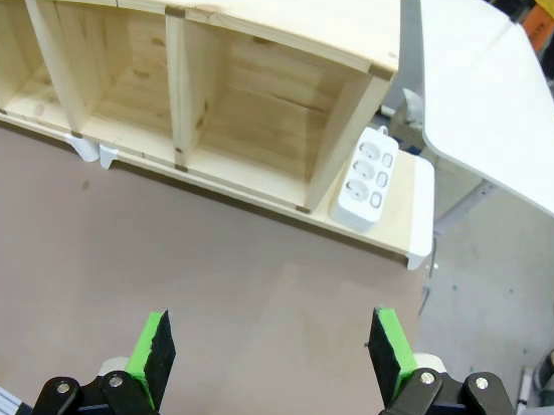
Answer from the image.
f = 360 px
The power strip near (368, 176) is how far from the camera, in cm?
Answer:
54.9 centimetres
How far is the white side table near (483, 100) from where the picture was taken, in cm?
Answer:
90.4 centimetres
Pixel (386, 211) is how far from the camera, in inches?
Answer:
22.5 inches
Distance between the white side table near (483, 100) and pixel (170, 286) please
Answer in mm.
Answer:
947 millimetres
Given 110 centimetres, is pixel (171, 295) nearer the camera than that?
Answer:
Yes
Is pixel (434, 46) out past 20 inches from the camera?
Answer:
Yes
